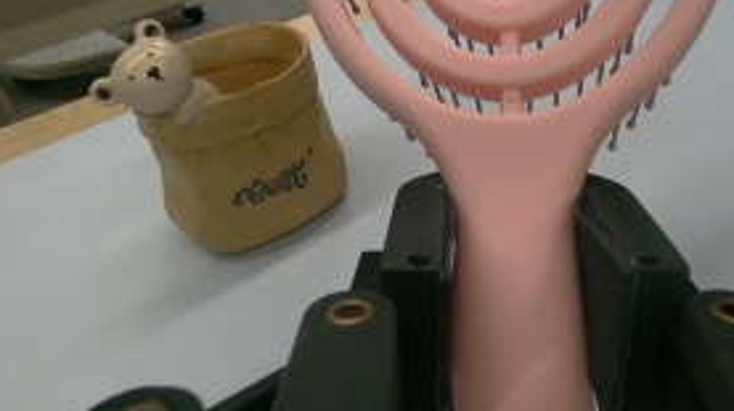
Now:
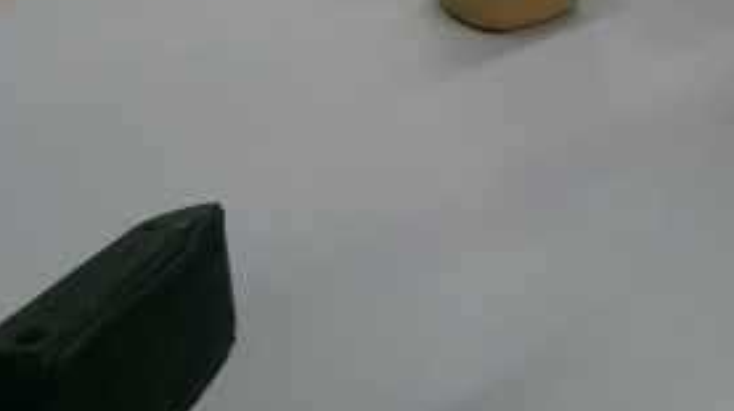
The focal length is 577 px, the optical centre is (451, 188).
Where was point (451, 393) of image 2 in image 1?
out of view
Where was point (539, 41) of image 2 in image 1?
[273, 263]
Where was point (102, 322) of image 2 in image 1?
on the gripper
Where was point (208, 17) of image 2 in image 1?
out of view
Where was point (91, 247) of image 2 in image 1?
out of view
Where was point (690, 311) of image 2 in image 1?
out of view
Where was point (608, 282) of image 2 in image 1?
out of view
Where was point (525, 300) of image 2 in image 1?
out of view
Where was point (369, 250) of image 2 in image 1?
out of view
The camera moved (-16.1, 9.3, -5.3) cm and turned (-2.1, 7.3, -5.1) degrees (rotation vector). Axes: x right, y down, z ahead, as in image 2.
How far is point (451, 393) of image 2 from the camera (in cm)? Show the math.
In image 1: out of view, so can't triangulate
Depth by eye ≈ 15.6 cm
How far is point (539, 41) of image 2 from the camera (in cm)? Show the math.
In image 1: (273, 263)
Lens distortion: small
Corrected for the turn = (273, 263) rotated by (2.1, -7.3, 5.1) degrees = (184, 225)
Disparity in x = 184 - 539 = -355 px
Pixels from centre = 184 - 451 = -267 px
Depth = (focal length * move right - pixels from centre * move ahead) / disparity = (577 * (-16.1) - (-267) * (-5.3)) / (-355) = (-9289.7 - 1415.1) / (-355) = -10704.8 / (-355) = 30.2 cm
